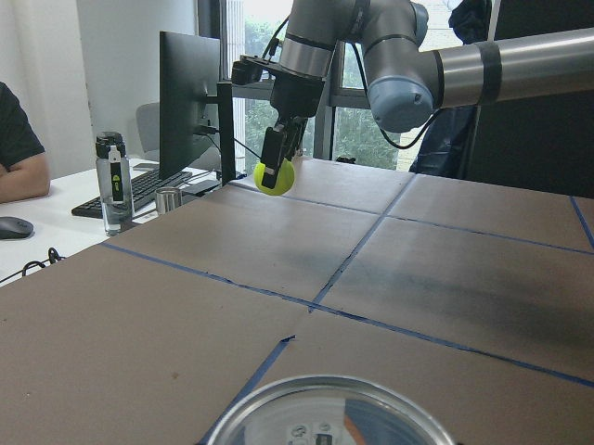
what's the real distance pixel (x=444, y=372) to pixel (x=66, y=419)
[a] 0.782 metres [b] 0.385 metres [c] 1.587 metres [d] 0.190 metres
b
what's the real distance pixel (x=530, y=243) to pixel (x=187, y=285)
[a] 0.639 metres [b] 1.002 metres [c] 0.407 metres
a
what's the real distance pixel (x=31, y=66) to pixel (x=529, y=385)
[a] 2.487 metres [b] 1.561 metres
a
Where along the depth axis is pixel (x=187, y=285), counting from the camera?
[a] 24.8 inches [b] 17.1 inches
a
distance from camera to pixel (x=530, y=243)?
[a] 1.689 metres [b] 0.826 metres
b
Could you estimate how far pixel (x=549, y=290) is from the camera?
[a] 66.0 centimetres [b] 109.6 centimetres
a
